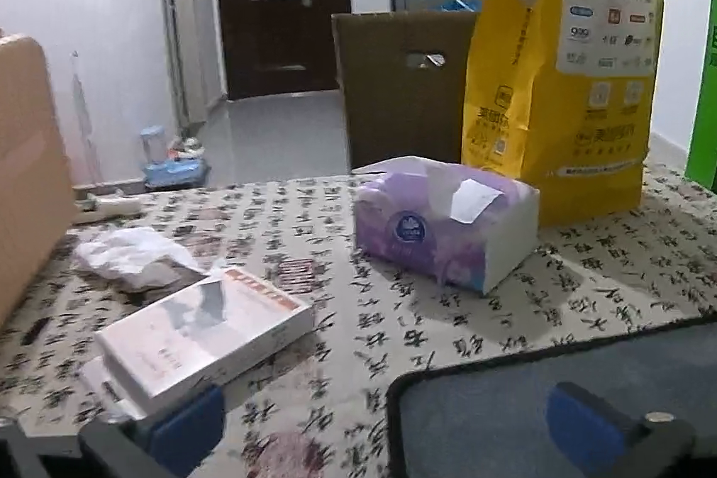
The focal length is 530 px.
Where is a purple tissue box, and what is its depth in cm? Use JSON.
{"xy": [446, 222], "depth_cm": 39.4}
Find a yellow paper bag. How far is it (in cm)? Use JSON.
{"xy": [570, 68], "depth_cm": 41.6}
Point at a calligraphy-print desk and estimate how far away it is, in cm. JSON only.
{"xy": [321, 423], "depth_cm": 29.9}
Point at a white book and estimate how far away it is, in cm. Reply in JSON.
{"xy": [202, 338], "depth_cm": 33.3}
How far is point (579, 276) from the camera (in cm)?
42.9
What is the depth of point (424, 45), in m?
1.117
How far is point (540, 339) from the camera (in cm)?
35.9
